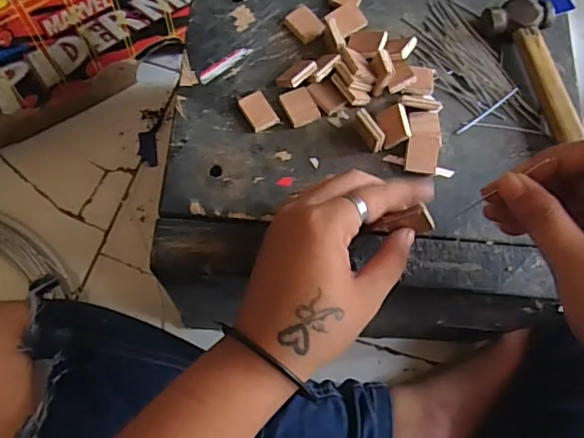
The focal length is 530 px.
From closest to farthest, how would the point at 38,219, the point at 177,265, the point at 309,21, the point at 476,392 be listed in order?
the point at 177,265 < the point at 309,21 < the point at 476,392 < the point at 38,219

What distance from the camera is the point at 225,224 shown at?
0.33 metres

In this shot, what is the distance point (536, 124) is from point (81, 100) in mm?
450

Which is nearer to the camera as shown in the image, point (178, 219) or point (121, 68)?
point (178, 219)

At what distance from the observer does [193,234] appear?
32.2 cm

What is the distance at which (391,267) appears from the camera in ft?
0.93

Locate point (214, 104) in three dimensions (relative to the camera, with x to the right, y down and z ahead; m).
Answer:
(-0.052, -0.077, 0.354)

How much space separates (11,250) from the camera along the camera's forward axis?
51.1cm

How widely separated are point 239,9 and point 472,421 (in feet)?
1.21

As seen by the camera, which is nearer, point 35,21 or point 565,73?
point 565,73

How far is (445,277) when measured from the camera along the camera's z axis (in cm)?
32.6

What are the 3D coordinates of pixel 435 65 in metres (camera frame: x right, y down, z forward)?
(0.100, -0.107, 0.376)

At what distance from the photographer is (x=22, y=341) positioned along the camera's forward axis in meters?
0.35

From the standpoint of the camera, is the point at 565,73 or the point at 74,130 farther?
the point at 74,130

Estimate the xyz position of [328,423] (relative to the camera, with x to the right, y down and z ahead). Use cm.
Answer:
(2.8, 16.3, 42.4)

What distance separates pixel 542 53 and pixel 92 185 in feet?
1.41

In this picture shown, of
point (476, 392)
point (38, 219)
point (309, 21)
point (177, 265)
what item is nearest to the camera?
point (177, 265)

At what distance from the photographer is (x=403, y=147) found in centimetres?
34.7

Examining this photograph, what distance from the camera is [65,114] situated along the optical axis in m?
0.57

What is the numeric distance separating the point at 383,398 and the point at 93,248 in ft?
1.01

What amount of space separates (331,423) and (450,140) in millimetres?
236

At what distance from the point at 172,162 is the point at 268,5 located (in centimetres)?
14.3

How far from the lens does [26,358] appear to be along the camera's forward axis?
339 millimetres
